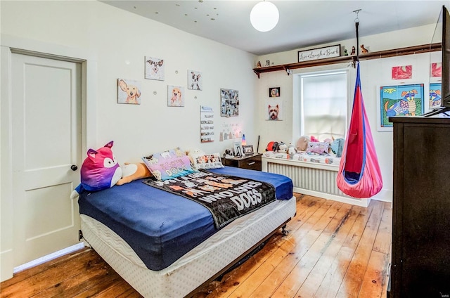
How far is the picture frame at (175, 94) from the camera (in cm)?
344.7
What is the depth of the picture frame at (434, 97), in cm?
329.7
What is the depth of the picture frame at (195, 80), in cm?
370.3
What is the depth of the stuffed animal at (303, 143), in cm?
451.6
